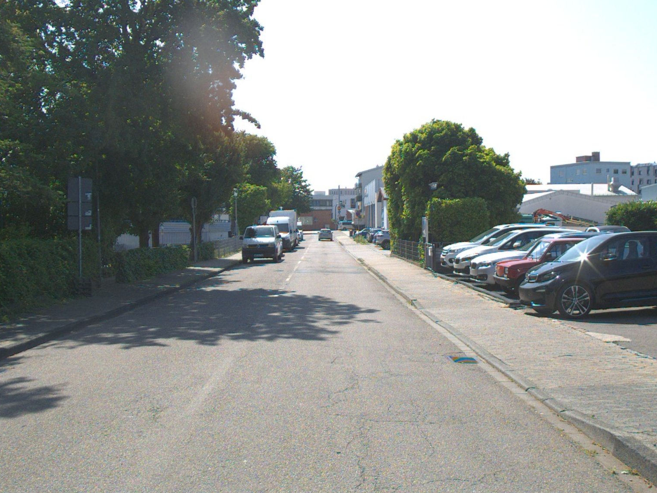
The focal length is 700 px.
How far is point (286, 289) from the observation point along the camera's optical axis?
65.9 ft

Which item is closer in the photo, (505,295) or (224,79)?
(505,295)

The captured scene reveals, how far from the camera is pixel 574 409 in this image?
6.33 m

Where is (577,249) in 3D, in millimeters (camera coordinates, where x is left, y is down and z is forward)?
(-5240, 63, 14555)

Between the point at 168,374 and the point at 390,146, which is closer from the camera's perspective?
the point at 168,374

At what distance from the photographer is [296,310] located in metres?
14.8

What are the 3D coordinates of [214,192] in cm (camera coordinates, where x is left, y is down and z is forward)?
(610, -273, 3753)

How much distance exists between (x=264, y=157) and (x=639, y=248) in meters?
64.4

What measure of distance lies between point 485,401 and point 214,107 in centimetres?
1701

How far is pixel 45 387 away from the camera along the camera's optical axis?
25.2 feet

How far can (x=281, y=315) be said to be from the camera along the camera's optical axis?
13943 mm

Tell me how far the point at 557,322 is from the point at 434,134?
1997cm

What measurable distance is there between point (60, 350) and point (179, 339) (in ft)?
5.62

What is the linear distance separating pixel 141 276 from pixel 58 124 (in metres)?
7.00

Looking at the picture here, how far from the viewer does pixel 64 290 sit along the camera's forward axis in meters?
18.1

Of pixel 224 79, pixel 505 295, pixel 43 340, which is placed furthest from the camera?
pixel 224 79

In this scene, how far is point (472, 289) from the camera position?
730 inches

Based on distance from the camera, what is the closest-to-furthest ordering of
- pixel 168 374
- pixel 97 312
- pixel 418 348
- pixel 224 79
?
pixel 168 374 < pixel 418 348 < pixel 97 312 < pixel 224 79

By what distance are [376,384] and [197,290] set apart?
14333mm

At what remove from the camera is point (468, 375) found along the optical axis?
26.1 feet

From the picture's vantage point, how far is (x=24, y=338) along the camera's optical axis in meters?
11.1

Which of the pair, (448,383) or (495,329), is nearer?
(448,383)

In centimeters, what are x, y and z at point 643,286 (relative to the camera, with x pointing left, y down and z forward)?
(-605, 73, 1327)
